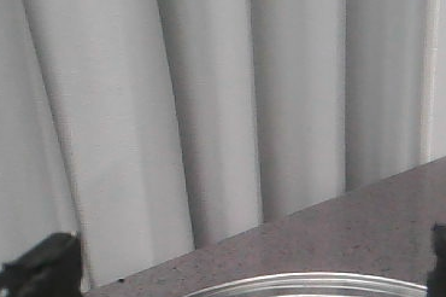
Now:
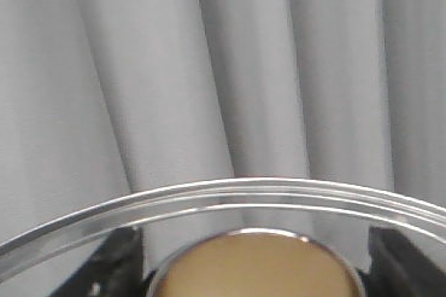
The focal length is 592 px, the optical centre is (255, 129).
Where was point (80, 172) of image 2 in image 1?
out of view
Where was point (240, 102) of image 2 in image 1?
out of view
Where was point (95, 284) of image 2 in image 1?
on the gripper
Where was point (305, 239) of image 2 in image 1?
moved
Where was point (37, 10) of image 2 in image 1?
out of view
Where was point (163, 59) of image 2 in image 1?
out of view
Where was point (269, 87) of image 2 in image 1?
out of view
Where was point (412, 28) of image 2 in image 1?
out of view
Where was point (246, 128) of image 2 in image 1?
out of view
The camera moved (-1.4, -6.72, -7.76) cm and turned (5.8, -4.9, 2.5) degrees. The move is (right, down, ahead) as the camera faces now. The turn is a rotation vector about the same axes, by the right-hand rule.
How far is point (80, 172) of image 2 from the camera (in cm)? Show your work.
Match in image 1: out of view, so can't triangulate
Depth ~ 53.6 cm
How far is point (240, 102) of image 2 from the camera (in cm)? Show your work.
Match in image 1: out of view, so can't triangulate
Depth ~ 66.1 cm
